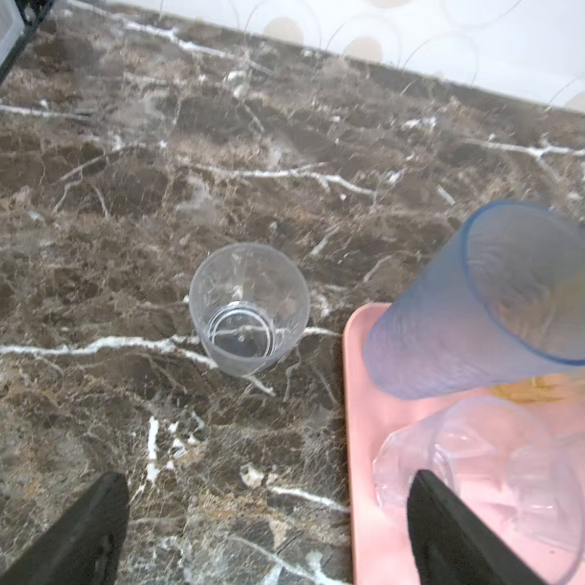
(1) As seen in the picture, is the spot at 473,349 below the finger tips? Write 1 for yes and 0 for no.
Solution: 0
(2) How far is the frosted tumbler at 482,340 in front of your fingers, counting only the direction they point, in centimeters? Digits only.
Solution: 7.0
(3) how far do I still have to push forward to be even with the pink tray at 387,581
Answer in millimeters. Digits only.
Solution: 61
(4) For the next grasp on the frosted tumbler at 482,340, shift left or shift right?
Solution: right
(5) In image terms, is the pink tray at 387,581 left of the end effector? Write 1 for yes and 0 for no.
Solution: 0
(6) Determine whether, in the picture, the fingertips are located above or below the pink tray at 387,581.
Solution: above
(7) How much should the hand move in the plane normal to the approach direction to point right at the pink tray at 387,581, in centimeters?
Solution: right: 8.1, down: 16.8
